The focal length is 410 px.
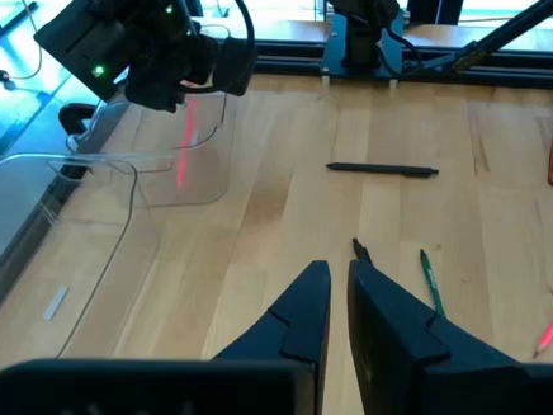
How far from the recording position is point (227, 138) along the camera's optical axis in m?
0.602

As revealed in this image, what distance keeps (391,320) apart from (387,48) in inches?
26.36

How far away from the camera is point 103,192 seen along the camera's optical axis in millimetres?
561

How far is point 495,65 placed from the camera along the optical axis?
0.628 metres

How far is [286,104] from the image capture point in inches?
25.20

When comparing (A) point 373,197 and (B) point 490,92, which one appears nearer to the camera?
(A) point 373,197

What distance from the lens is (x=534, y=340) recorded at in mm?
380

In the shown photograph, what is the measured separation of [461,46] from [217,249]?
0.538 m

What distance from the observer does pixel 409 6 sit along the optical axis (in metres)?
0.779

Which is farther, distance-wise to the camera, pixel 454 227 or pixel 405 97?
pixel 405 97

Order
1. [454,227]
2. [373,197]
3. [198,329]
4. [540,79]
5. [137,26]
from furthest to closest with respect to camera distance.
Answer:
[540,79]
[373,197]
[454,227]
[198,329]
[137,26]

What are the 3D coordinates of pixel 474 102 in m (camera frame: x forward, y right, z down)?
(0.602, 0.300, -0.159)

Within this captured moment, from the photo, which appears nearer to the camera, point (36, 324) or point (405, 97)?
point (36, 324)

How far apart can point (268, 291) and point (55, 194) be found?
31.7 cm

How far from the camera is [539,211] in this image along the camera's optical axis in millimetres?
469

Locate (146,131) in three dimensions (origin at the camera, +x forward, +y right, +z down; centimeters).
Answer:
(63.0, -19.4, -11.4)

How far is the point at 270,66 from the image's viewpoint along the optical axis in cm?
68.7

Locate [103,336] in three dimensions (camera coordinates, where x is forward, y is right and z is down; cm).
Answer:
(43.4, -17.9, 13.4)

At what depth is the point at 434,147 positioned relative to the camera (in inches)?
21.73

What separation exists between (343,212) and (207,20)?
1.652ft

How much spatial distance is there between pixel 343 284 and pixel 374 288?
14.41 inches

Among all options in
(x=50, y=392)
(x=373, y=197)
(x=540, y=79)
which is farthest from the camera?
(x=540, y=79)

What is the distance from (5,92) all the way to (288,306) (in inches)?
109.88
